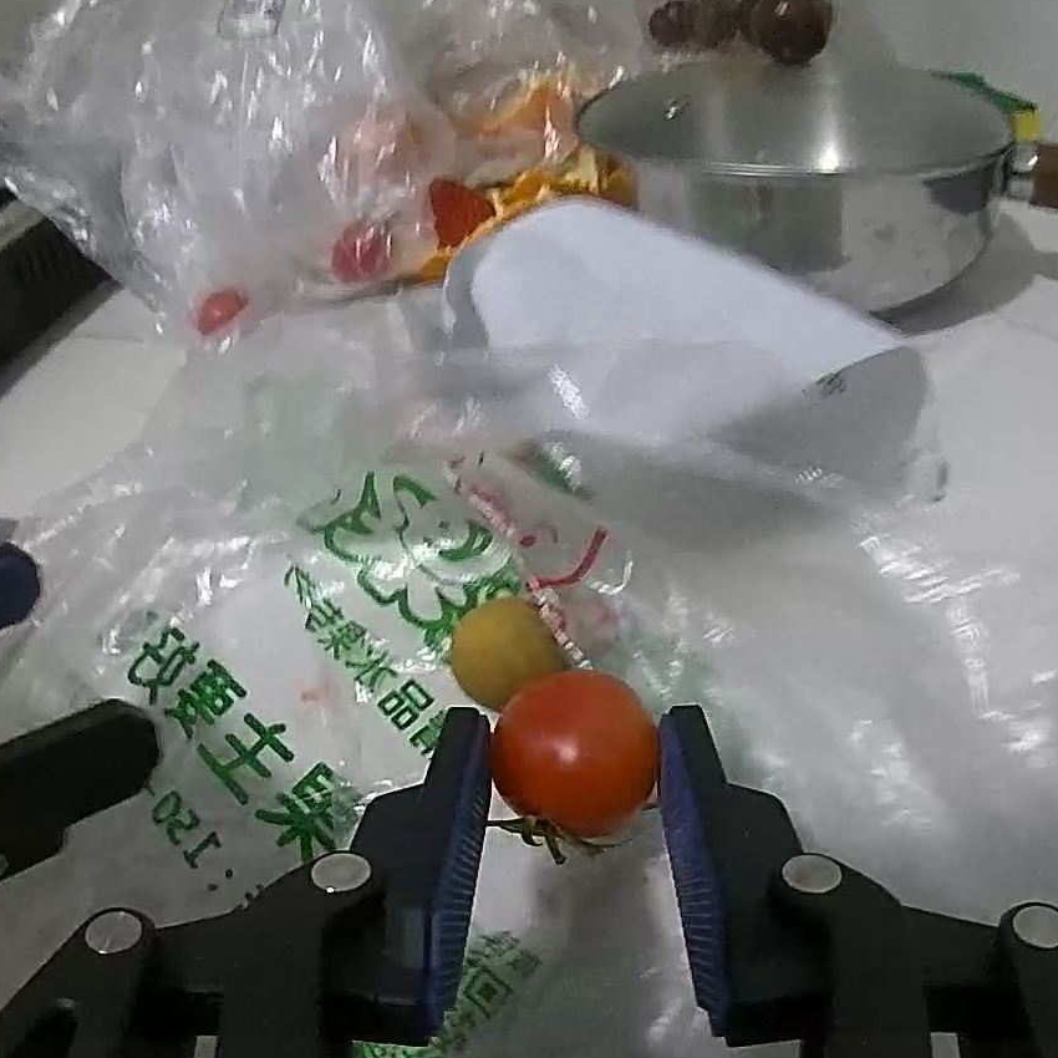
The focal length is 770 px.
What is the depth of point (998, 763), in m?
0.13
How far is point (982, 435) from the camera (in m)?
0.20
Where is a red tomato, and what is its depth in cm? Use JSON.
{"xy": [571, 737], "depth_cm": 10.9}
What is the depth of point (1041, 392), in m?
0.21
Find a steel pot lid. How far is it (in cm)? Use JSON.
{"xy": [738, 120], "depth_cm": 24.8}
